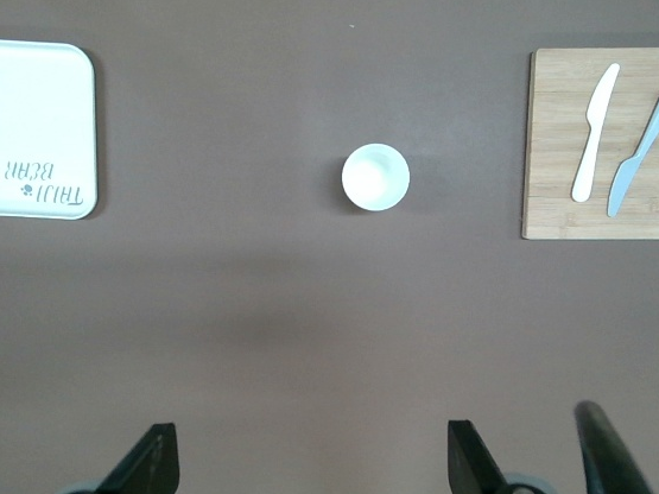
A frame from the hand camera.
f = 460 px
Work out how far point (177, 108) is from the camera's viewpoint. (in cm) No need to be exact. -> approx. 61 centimetres
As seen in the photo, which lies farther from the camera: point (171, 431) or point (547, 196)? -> point (547, 196)
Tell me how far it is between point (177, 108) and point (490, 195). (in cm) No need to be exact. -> approx. 43 centimetres
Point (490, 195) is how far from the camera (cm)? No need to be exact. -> approx. 60 centimetres
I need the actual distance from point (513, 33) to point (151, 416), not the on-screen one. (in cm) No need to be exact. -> approx. 71 centimetres
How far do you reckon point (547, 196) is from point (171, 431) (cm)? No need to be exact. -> approx. 57 centimetres
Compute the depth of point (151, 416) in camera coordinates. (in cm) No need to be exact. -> approx. 66 centimetres
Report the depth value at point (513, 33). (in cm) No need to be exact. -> approx. 58 centimetres
